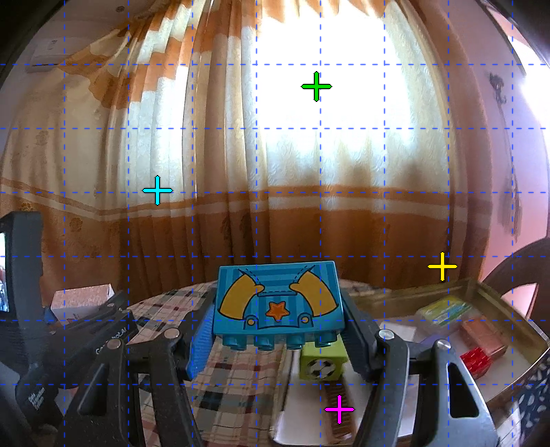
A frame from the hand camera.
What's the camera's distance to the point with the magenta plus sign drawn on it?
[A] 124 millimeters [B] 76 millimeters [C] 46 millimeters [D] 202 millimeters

A

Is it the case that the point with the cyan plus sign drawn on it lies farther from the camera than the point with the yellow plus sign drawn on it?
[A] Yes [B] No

A

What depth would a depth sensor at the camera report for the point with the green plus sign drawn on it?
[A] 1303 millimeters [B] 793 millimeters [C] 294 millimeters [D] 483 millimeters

D

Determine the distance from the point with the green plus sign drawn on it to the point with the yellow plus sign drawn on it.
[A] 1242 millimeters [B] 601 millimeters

B

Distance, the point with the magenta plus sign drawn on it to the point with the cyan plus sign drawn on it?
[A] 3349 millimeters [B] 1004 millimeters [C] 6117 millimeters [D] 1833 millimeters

B

